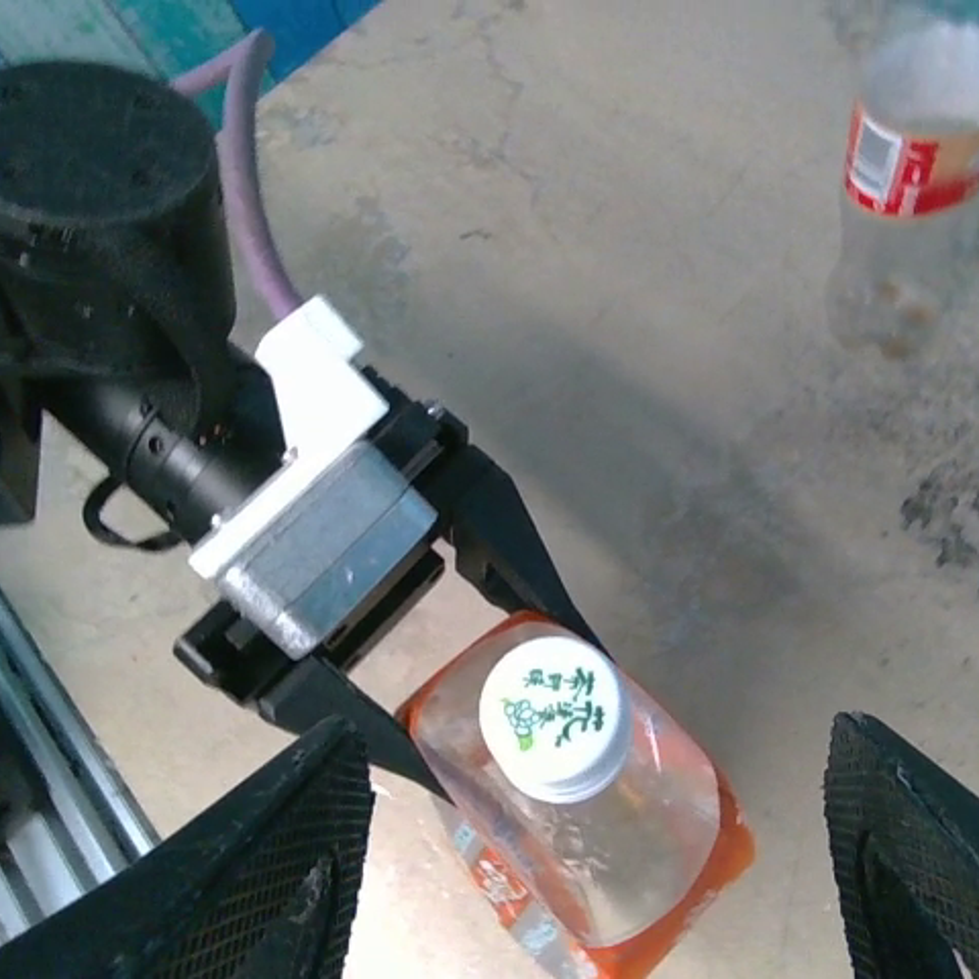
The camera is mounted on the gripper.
[INFO] TCP advance needed to reach the capped bottle @ (606, 816): 6.5cm.
[INFO] TCP lateral offset to the capped bottle @ (606, 816): 0.3cm to the right.
